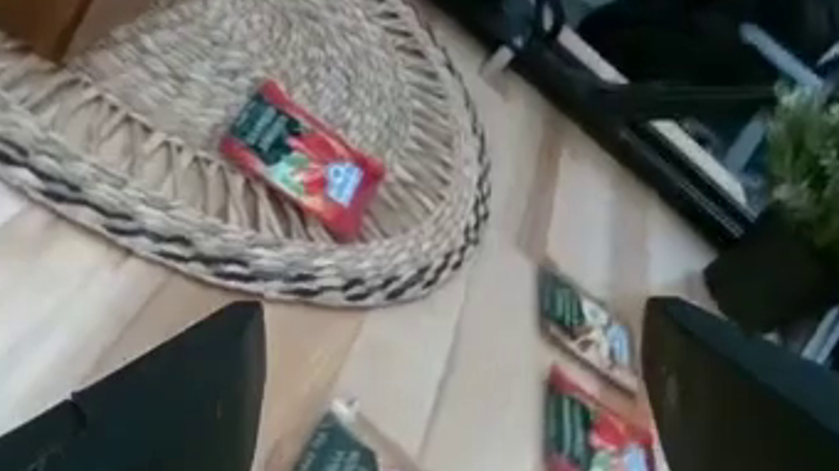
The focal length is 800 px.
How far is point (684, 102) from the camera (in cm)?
63.2
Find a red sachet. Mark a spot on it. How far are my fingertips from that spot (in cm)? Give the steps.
Where the fingertips would meet: at (462, 339), depth ≈ 11.0 cm
Red sachet: at (280, 144), depth ≈ 38.1 cm
Forward = object depth - fingertip depth = 38.1 - 11.0 = 27.1 cm
Right of the fingertips ≈ -6.1 cm
Down from the fingertips ≈ -4.5 cm
Distance = √(forward² + right² + down²) = √(27.1² + (-6.1)² + (-4.5)²) = 28.1 cm
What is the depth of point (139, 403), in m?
0.074
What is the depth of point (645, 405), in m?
0.445
